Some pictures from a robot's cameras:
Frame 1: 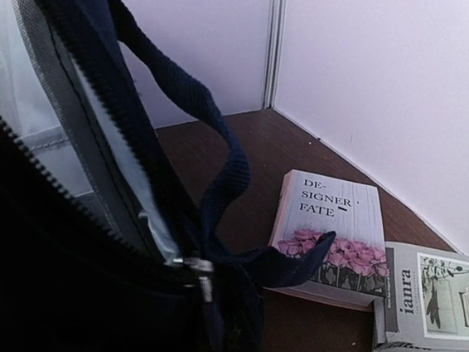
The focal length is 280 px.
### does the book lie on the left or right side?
right

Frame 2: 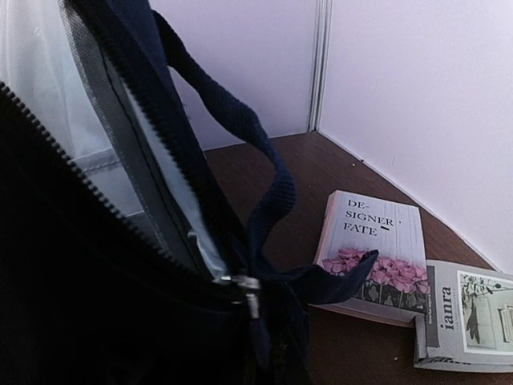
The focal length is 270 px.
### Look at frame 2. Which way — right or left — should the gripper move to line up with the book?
right

